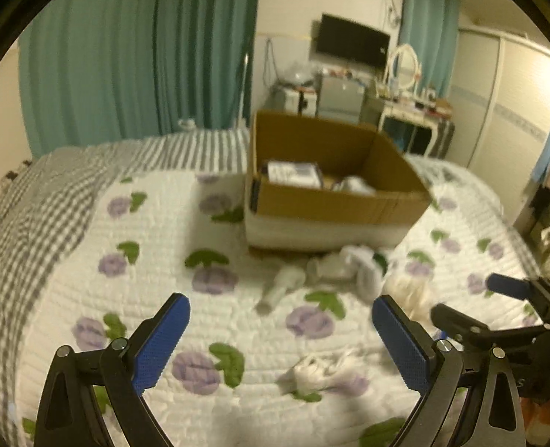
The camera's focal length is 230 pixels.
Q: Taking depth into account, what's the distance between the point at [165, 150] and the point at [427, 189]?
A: 49.9 cm
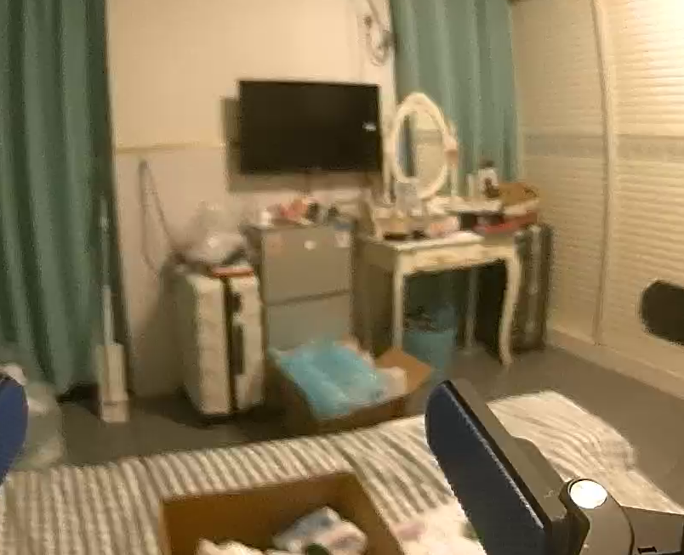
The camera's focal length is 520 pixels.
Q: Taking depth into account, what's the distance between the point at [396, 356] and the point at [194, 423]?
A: 88.5 cm
